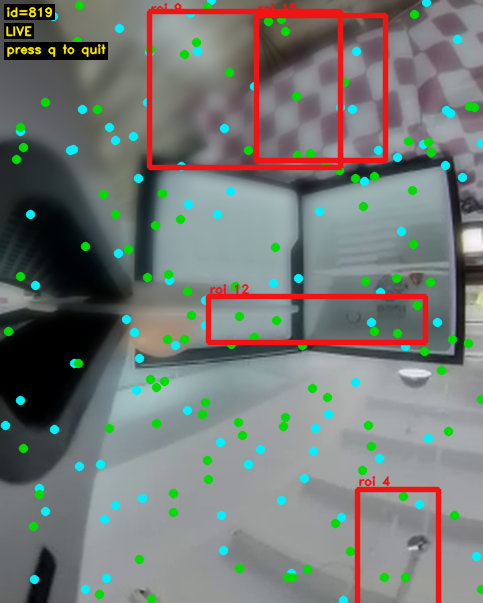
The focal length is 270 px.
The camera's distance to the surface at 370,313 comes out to 0.79 m.
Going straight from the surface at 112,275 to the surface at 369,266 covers 0.68 m.
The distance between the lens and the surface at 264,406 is 2.87 m.
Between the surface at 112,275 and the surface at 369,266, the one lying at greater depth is the surface at 369,266.
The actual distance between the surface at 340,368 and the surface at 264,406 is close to 1.75 m.
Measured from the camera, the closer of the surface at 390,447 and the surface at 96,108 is the surface at 96,108.
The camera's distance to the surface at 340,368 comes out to 4.03 m.
